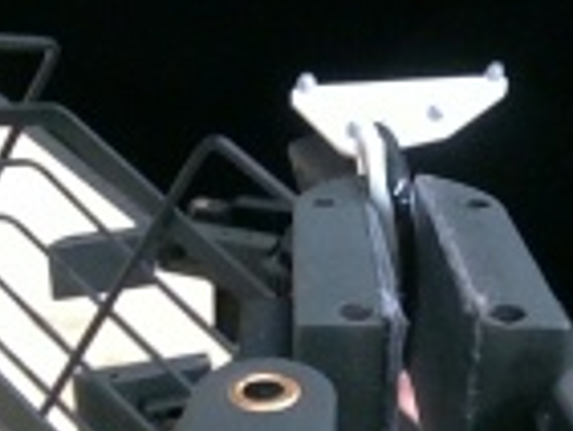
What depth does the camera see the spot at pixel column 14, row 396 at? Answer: 13.9 centimetres.
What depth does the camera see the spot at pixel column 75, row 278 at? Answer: 33.1 centimetres.
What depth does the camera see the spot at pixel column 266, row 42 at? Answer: 126.1 centimetres.
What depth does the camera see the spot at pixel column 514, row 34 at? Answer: 112.2 centimetres.
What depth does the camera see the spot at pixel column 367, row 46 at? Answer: 120.4 centimetres.
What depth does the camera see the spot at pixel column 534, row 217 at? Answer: 116.1 centimetres.
